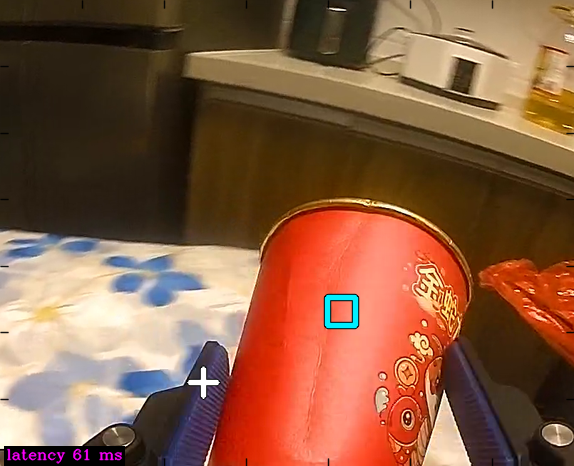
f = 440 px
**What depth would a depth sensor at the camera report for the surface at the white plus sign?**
The surface at the white plus sign appears at a camera distance of 9.8 cm.

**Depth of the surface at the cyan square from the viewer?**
The range from the camera to the surface at the cyan square is 10.7 cm.

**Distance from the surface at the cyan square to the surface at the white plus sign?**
The distance of the surface at the white plus sign from the surface at the cyan square is about 3.8 cm.

